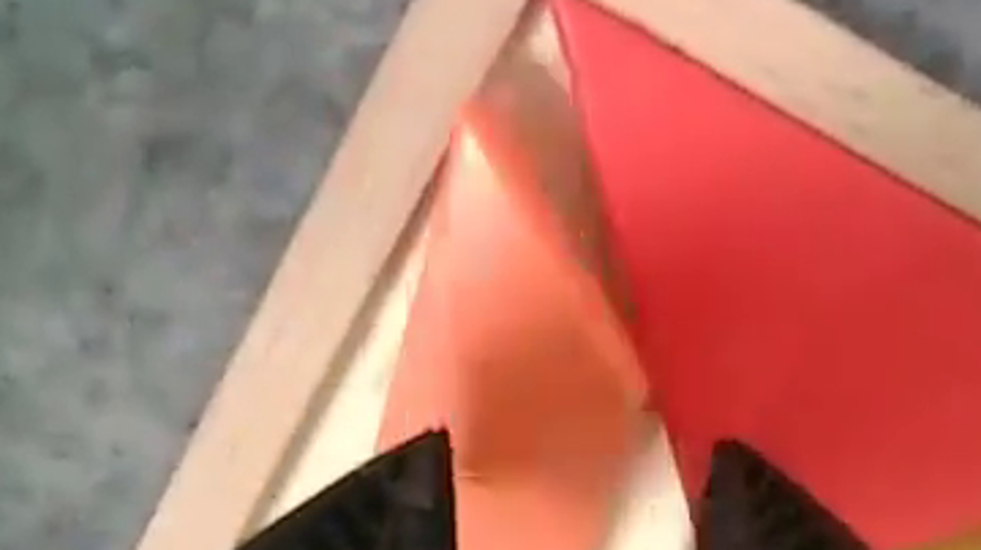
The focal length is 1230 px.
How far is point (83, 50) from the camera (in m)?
0.13
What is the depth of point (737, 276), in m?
0.12
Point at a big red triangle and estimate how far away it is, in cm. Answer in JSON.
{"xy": [952, 390], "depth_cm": 12.8}
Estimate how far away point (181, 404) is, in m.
0.14
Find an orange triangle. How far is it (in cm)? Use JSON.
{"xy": [516, 360], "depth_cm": 12.8}
